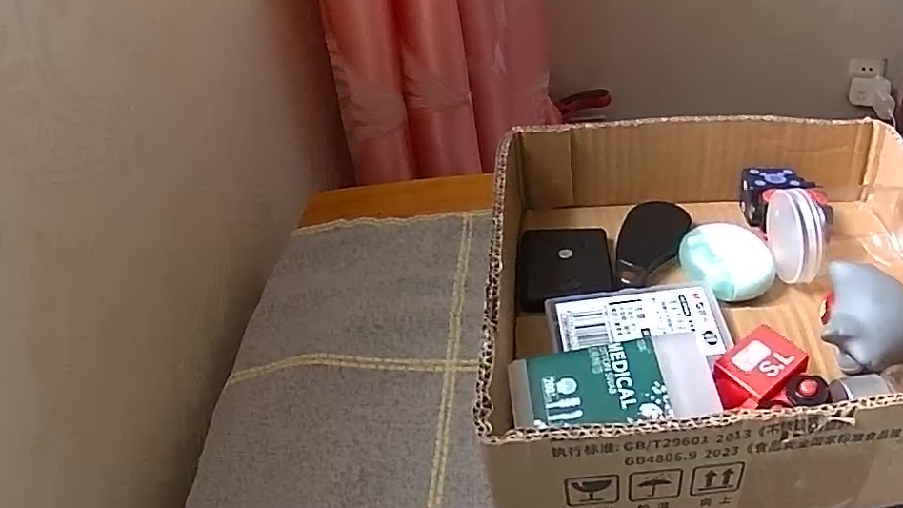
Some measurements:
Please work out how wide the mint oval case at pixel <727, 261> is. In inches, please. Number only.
2.1
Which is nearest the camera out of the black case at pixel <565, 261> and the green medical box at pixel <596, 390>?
green medical box
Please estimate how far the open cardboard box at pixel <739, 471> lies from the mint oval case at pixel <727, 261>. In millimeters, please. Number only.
150
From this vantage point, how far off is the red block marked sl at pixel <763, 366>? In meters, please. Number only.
0.305
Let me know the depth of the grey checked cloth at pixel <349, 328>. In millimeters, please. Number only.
400
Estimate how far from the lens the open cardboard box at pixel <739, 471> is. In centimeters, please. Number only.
26.2
